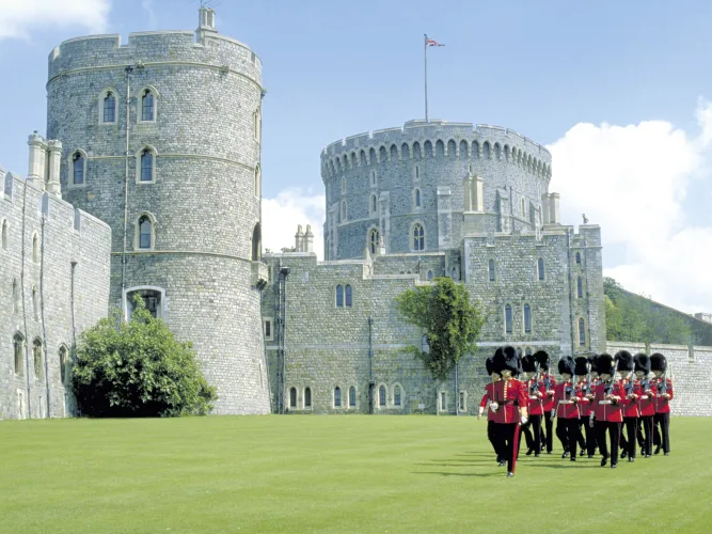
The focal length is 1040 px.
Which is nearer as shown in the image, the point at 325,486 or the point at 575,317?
the point at 325,486

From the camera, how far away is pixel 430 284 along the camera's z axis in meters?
54.8

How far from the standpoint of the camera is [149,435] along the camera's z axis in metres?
25.0

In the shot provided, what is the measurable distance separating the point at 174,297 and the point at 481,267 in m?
17.5

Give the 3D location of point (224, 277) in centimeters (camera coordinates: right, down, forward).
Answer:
(-596, 46, 4733)

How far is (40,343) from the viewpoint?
37.8 m

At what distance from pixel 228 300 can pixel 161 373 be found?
7303mm

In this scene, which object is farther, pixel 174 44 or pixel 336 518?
pixel 174 44

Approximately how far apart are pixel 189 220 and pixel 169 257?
6.24 ft

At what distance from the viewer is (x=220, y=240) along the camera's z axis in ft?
155

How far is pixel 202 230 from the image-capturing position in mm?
46737

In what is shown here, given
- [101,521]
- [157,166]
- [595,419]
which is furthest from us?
[157,166]

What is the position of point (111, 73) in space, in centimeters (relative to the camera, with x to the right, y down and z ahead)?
(-1105, -876, 4715)

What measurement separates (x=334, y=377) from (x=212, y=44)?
59.5 ft

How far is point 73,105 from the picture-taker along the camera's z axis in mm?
47690

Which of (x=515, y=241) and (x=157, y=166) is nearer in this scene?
(x=157, y=166)

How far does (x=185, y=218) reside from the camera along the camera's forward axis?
4652 cm

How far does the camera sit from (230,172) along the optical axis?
157 feet

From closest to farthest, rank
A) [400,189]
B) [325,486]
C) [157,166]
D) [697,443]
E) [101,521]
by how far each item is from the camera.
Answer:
[101,521], [325,486], [697,443], [157,166], [400,189]

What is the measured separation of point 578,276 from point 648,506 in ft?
151

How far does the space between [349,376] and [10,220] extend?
23.0 meters

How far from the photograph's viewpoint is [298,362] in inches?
2147

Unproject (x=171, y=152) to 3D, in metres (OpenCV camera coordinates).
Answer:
(-8.25, -5.13, 46.58)
